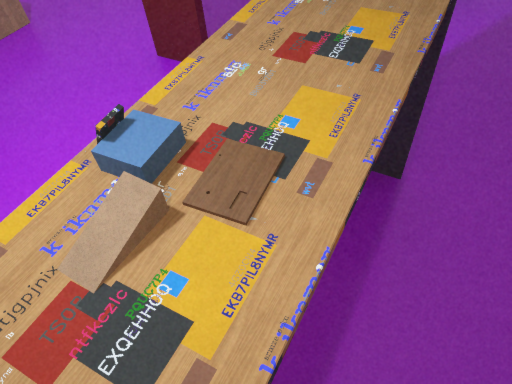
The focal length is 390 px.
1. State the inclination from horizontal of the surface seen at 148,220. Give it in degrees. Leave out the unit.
90
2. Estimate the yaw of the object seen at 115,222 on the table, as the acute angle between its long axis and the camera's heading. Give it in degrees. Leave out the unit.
36
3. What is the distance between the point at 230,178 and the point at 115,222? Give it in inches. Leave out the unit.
7.9
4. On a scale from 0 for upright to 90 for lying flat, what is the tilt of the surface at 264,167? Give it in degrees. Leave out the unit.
90
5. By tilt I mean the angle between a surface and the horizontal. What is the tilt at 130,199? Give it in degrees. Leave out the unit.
18
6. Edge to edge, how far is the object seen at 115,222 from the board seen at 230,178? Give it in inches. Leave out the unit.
0.9
